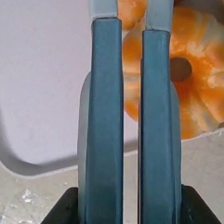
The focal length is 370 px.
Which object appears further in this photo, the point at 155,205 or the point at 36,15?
the point at 36,15

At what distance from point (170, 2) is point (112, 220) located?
0.054 m

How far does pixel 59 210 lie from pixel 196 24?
0.566ft

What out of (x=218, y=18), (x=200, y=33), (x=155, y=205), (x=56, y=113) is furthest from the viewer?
(x=56, y=113)

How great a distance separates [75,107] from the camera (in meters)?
0.300

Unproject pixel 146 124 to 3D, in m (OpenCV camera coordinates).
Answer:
(0.008, 0.003, 0.081)

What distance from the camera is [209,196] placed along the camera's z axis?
11.03 inches

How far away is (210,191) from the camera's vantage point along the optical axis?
28.0 cm

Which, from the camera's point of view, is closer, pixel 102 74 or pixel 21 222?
pixel 102 74

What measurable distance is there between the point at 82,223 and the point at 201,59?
169 millimetres

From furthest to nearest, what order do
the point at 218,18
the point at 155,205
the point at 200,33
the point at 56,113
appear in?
1. the point at 56,113
2. the point at 218,18
3. the point at 200,33
4. the point at 155,205

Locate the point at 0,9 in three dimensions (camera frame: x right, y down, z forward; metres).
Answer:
(-0.097, -0.089, 0.313)

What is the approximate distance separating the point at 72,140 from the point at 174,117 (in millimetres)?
224

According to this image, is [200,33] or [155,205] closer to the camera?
[155,205]

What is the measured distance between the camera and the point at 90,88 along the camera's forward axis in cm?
8.3

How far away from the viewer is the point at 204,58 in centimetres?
22.4

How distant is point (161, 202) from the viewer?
76mm

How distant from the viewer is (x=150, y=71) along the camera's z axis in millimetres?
84

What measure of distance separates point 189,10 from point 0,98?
17.8 centimetres

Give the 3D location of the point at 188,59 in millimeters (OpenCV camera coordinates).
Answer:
(49, -33, 230)

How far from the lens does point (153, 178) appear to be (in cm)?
7.8

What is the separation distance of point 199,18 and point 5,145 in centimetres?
19.3

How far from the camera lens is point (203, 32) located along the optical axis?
21.9 centimetres
